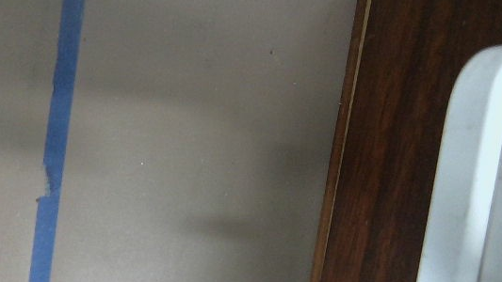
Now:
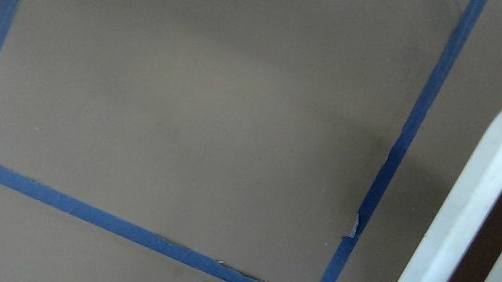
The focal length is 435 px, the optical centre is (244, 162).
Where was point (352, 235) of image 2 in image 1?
[48, 193]
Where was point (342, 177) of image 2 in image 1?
[3, 128]
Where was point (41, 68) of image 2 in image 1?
out of view
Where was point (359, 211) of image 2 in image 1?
[45, 162]
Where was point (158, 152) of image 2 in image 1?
out of view
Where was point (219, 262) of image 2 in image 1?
out of view
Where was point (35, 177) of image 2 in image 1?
out of view
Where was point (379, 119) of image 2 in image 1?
[21, 44]
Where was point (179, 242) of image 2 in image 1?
out of view
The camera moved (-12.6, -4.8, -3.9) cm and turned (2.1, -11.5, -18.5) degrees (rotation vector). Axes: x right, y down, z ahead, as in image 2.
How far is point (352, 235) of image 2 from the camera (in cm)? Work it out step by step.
In image 1: (48, 193)
Lens distortion: small
With the camera's turn undone = (48, 193) rotated by (-2.1, 11.5, 18.5) degrees = (142, 160)
Disparity in x = 142 - 352 = -210 px
Pixels from centre = 142 - 244 = -102 px
Depth = (focal length · move right - pixels from centre · move ahead) / disparity = (435 · (-12.6) - (-102) · (-3.9)) / (-210) = (-5481 - 397.8) / (-210) = -5878.8 / (-210) = 28.0 cm
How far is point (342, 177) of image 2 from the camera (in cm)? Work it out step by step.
In image 1: (3, 128)
Lens distortion: small
With the camera's turn undone = (3, 128) rotated by (-2.1, 11.5, 18.5) degrees = (125, 91)
Disparity in x = 125 - 342 = -217 px
Pixels from centre = 125 - 244 = -119 px
Depth = (focal length · move right - pixels from centre · move ahead) / disparity = (435 · (-12.6) - (-119) · (-3.9)) / (-217) = (-5481 - 464.1) / (-217) = -5945.1 / (-217) = 27.4 cm
